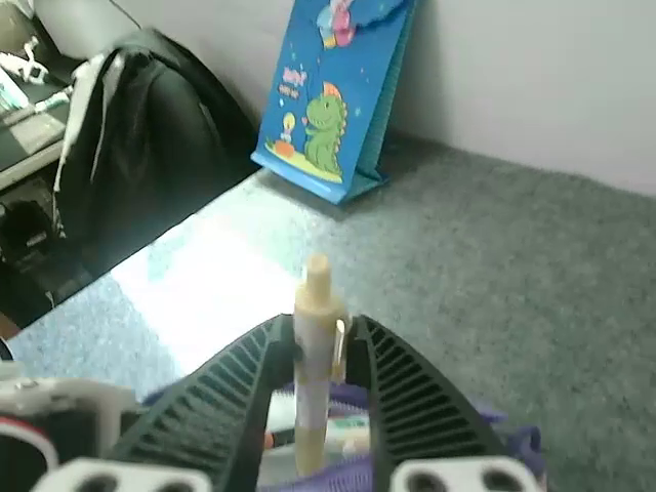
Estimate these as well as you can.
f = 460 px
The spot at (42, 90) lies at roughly 146.2 cm from the camera.
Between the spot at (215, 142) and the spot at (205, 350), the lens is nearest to the spot at (205, 350).
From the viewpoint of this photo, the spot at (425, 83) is 54.6 cm away.
